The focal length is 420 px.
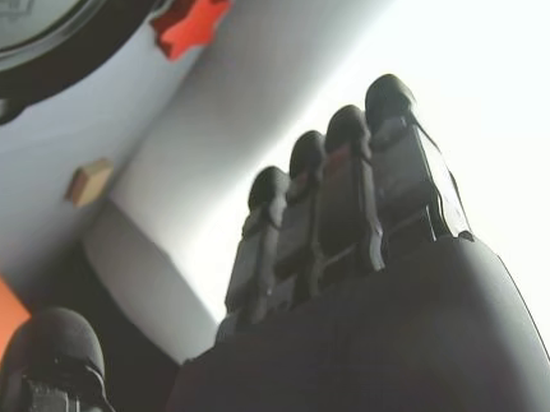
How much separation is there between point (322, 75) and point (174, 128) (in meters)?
0.16

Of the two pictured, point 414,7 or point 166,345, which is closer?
point 414,7

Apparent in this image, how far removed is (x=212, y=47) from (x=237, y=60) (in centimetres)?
2.6

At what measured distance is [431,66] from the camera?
0.34 meters

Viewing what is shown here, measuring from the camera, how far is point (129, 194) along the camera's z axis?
1.625 ft

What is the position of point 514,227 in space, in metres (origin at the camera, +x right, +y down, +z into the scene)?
(0.214, 0.020, 0.380)

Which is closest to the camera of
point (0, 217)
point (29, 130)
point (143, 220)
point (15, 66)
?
point (15, 66)

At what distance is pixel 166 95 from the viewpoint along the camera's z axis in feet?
1.30

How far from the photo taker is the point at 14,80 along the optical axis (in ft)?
0.73

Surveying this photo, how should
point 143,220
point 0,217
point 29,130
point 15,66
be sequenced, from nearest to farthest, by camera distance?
point 15,66 → point 29,130 → point 0,217 → point 143,220

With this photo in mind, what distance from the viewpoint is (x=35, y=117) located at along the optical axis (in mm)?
286

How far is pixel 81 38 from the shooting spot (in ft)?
0.78

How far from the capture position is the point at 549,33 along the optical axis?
12.08 inches

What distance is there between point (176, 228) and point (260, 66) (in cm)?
21.4

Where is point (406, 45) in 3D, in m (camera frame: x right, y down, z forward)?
(0.100, -0.122, 0.334)

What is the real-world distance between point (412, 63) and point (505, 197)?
0.467 ft

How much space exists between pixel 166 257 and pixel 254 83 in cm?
24.0

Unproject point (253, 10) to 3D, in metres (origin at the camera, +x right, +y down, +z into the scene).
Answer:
(-0.018, -0.155, 0.351)

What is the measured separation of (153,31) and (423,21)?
193mm

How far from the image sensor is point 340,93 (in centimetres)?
36.5

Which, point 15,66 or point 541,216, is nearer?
point 15,66

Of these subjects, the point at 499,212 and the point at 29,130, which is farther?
the point at 499,212

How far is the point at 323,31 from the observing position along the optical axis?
341mm
